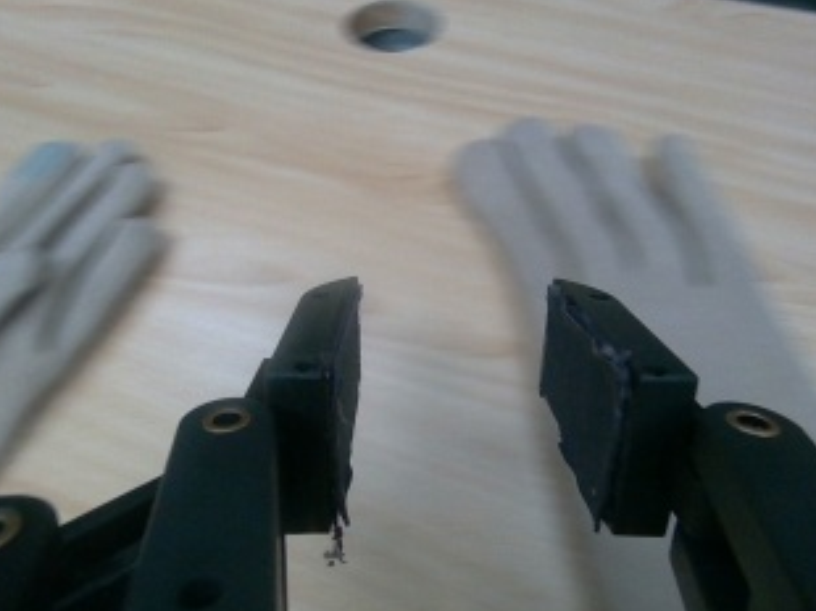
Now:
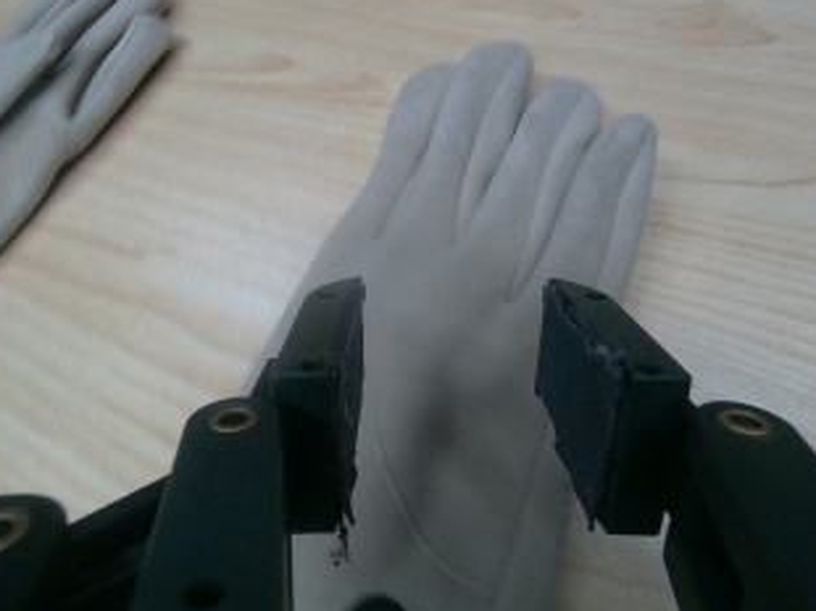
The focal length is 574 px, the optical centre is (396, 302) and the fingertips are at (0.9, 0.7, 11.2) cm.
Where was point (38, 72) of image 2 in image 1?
[7, 305]
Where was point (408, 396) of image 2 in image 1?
out of view
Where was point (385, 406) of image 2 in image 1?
out of view
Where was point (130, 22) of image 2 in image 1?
[109, 231]
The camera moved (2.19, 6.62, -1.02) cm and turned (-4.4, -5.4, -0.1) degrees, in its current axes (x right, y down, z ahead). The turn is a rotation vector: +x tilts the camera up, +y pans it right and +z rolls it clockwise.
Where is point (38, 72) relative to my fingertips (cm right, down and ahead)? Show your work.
Same point in image 1: (7, 305)
Lens distortion: small
With the camera's turn undone = (7, 305) rotated by (4.4, 5.4, 0.1) degrees = (81, 261)
Disparity in y = 261 - 72 = 189 px
Pixels from centre = 261 - 302 = -41 px
Depth = (focal length * move down - pixels from centre * move ahead) / disparity = (574 * 6.62 - (-41) * (-1.02)) / 189 = (3799.88 - 41.82) / 189 = 3758.06 / 189 = 19.9 cm
Right of the camera: about -12.6 cm
Down from the camera: about -8.1 cm
Offset = (right, down, depth) - fingertips = (-12.6, -8.1, 19.9) - (0.9, 0.7, 11.2) = (-13.5, -8.8, 8.7) cm
Would closing now pinch that exact spot? no
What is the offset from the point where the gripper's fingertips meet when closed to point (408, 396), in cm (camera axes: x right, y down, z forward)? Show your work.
Same point in image 1: out of view, so can't triangulate
Depth: about 12.5 cm
Right of the camera = (x - centre x) * depth / focal length = (408 - 396) * 12.5 / 574 = 0.3 cm
Down from the camera = (y - centre y) * depth / focal length = (396 - 302) * 12.5 / 574 = 2.0 cm
Offset = (right, down, depth) - fingertips = (0.3, 2.0, 12.5) - (0.9, 0.7, 11.2) = (-0.6, 1.3, 1.3) cm
Would closing now pinch that exact spot? maybe
